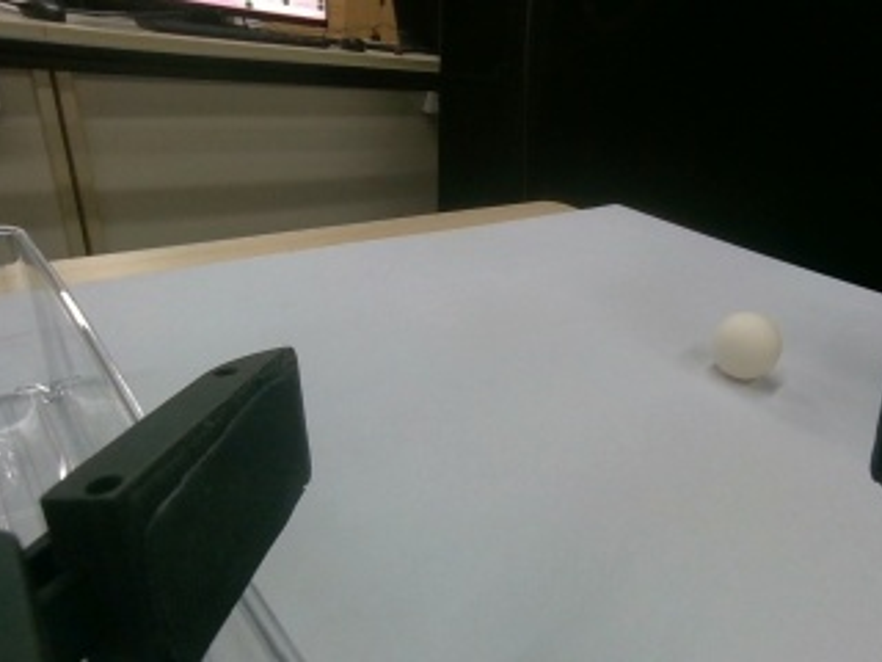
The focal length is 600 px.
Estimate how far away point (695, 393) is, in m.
0.339
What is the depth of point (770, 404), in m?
0.339
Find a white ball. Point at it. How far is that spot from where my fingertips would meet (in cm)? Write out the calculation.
Where the fingertips would meet: at (580, 371), depth ≈ 11.4 cm
White ball: at (745, 340), depth ≈ 34.0 cm
Forward = object depth - fingertip depth = 34.0 - 11.4 = 22.6 cm
Right of the fingertips ≈ 11.3 cm
Down from the fingertips ≈ -0.2 cm
Straight-line distance = √(forward² + right² + down²) = √(22.6² + 11.3² + (-0.2)²) = 25.3 cm
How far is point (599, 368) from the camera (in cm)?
35.0
